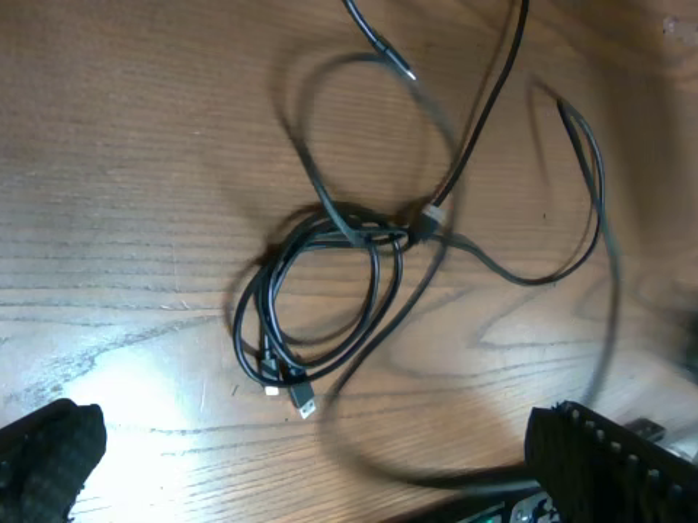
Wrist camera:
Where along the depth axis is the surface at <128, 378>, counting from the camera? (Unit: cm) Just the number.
24.2
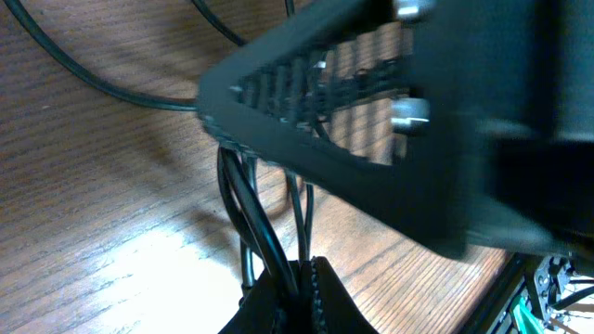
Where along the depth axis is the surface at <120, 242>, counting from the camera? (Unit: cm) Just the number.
13.9
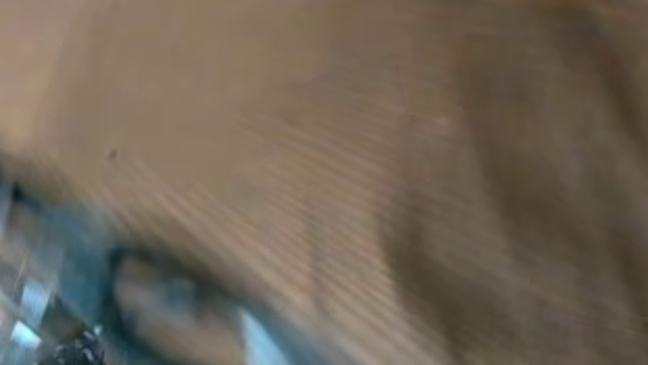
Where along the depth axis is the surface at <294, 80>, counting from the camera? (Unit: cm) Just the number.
33.6
